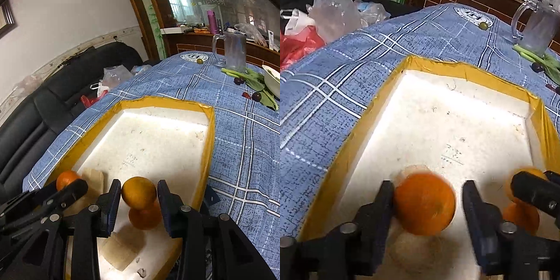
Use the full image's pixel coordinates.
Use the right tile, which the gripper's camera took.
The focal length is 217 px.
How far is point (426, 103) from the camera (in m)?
0.24
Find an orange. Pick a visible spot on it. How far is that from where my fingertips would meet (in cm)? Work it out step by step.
Where the fingertips would meet: pixel (427, 185), depth ≈ 13.1 cm
Orange: pixel (424, 203), depth ≈ 10.0 cm
Ahead = object depth - fingertip depth = 10.0 - 13.1 = -3.1 cm
Right of the fingertips ≈ -0.2 cm
Down from the fingertips ≈ 0.1 cm
Total distance = √(ahead² + right² + down²) = √((-3.1)² + (-0.2)² + 0.1²) = 3.1 cm
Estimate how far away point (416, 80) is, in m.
0.27
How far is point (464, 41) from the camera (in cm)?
40.2
